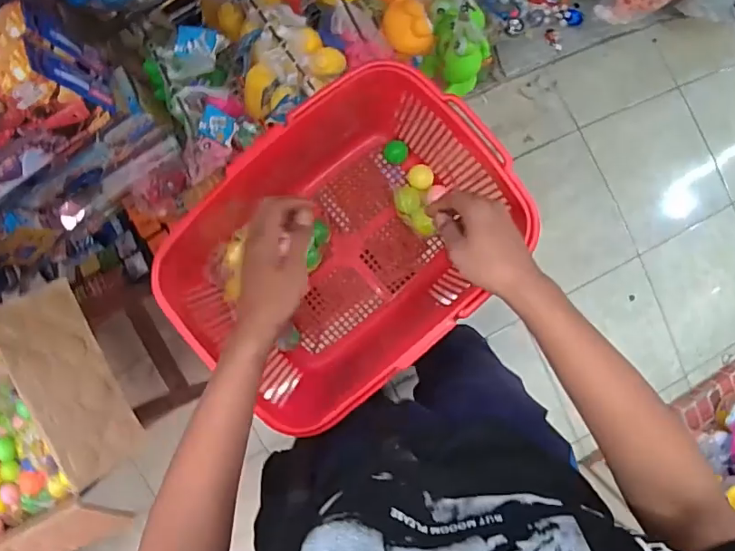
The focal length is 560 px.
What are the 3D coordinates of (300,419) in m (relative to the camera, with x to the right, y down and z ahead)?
(-0.077, 0.163, 0.620)

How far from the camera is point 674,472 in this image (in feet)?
1.246

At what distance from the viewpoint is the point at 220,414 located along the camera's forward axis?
0.480m

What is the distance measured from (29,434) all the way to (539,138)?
1397mm

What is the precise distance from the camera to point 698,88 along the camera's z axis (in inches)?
58.23

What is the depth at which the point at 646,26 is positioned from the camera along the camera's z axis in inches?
56.97

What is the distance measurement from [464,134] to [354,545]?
18.07 inches

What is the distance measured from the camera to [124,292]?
4.241 feet

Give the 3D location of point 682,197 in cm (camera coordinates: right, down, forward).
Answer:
(93.2, -25.8, 147.2)

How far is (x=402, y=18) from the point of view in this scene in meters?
0.840

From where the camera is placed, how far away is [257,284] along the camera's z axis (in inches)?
21.87

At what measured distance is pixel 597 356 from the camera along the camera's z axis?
45.6 cm

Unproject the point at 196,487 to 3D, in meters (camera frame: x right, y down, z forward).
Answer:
(-0.147, 0.177, 0.435)

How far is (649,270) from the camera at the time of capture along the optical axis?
1482 millimetres
